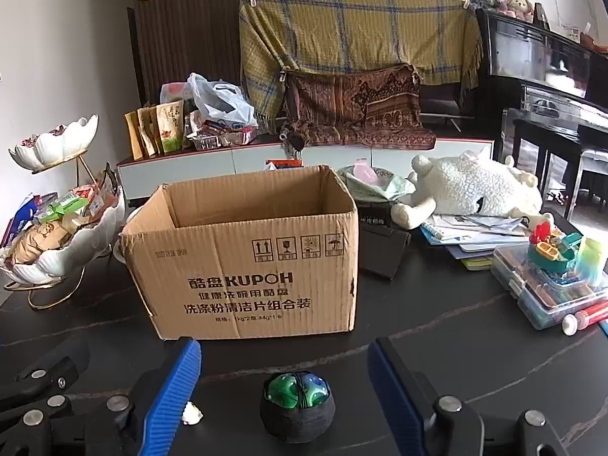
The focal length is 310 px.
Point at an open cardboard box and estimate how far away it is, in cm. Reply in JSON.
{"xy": [251, 271], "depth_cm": 29.4}
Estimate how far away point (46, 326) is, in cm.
39.4
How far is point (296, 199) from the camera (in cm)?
39.7
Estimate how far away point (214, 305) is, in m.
0.320
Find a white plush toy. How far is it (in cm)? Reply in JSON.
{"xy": [474, 190], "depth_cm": 44.3}
